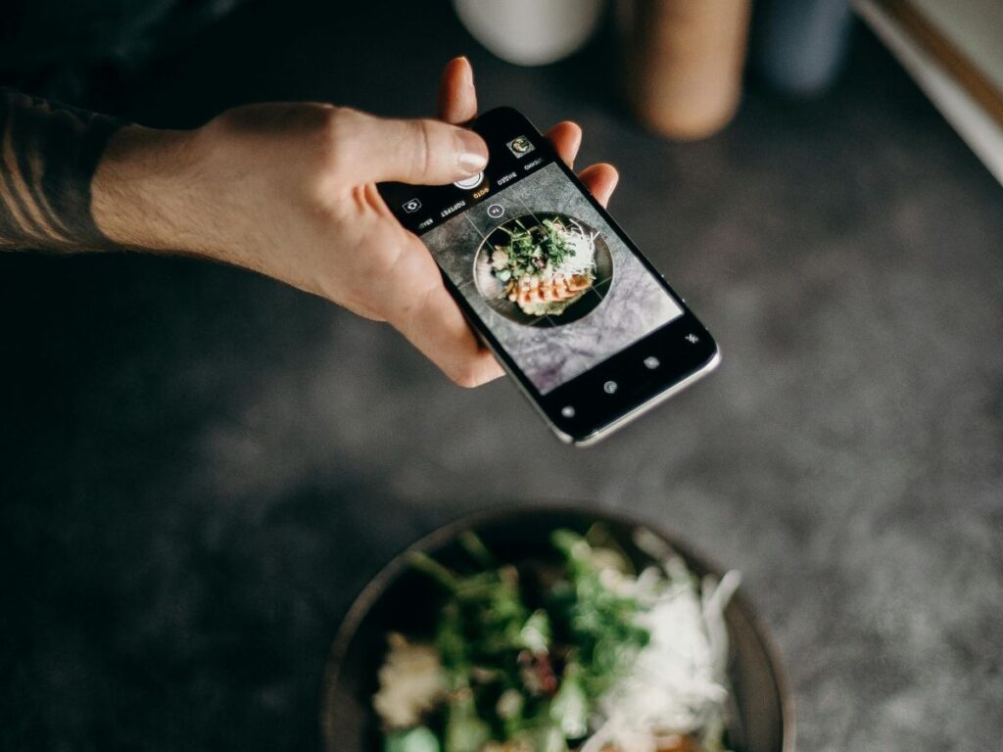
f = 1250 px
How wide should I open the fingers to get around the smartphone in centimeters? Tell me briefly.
roughly 7.2 centimeters
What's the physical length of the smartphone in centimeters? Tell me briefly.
Around 13.7 centimeters long.
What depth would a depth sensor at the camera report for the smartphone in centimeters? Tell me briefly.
Roughly 51.3 centimeters from the viewpoint.
